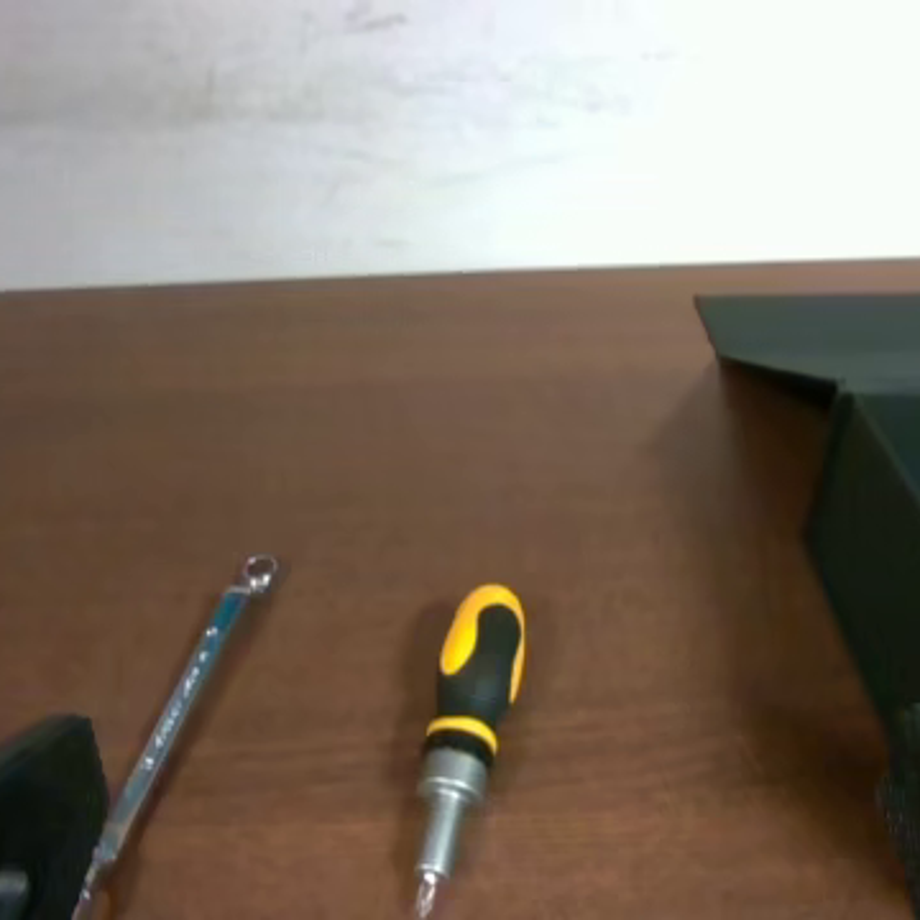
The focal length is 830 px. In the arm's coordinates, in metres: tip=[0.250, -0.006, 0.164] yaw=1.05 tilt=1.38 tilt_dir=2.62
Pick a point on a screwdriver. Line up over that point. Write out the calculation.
Screwdriver: at (481, 655)
Going straight down, the gripper lands: below the picture
Gap right in the picture ~ -0.006 m
Gap up in the picture ~ 0.137 m
Picture right, in the arm's axes = (cos(yaw), sin(yaw)) = (cos(1.05), sin(1.05)) = (0.498, 0.867)
Picture up, in the arm's axes = (-sin(yaw), cos(yaw)) = (-0.867, 0.498)
Move = gap right * picture right + gap up * picture up = -0.006 * (0.498, 0.867) + 0.137 * (-0.867, 0.498) = (-0.122, 0.063) m
Goal = tip + move = (0.250, -0.006) + (-0.122, 0.063) = (0.128, 0.057) m
Length of the move = sqrt((-0.122)**2 + 0.063**2) = 0.137 m
Lined up already (within 0.02 m)? 0.137 >= 0.02, so no
